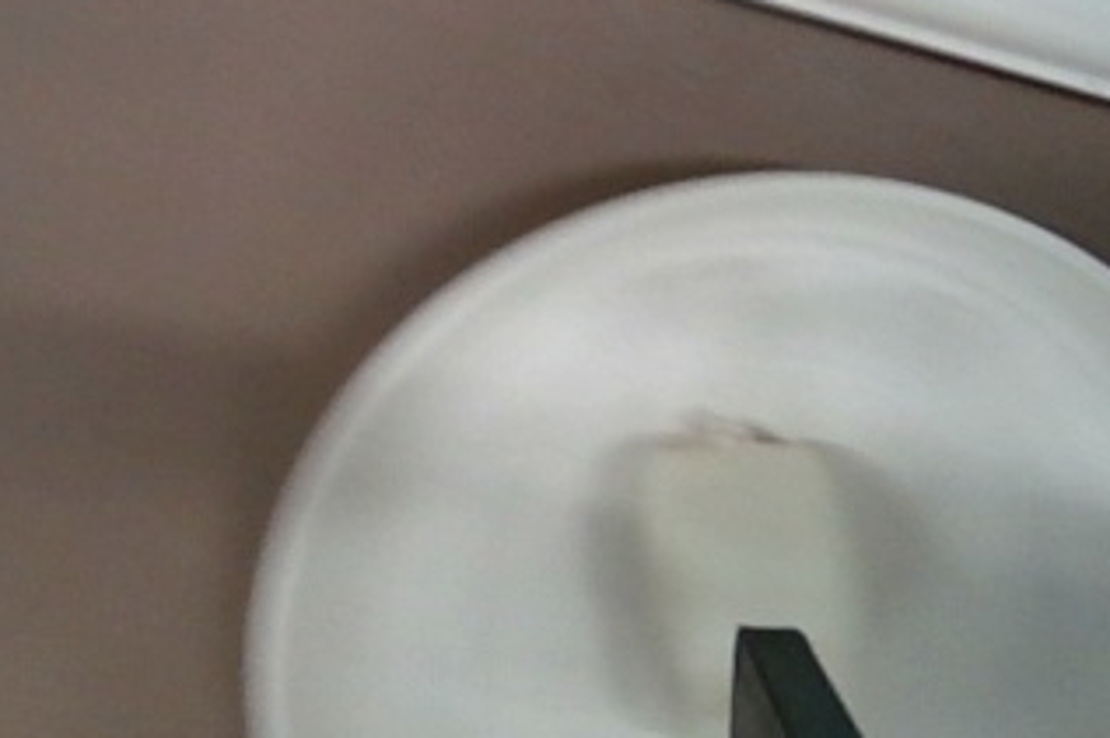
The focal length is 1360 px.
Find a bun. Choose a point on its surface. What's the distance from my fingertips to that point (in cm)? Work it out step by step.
Where the fingertips would meet: at (332, 706), depth ≈ 16.4 cm
Bun: at (716, 554), depth ≈ 27.2 cm
Forward = object depth - fingertip depth = 27.2 - 16.4 = 10.8 cm
Right of the fingertips ≈ 7.0 cm
Down from the fingertips ≈ 1.0 cm
Total distance = √(forward² + right² + down²) = √(10.8² + 7.0² + 1.0²) = 12.9 cm
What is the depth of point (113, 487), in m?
0.277
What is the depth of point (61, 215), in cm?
26.7
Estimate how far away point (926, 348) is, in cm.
26.1
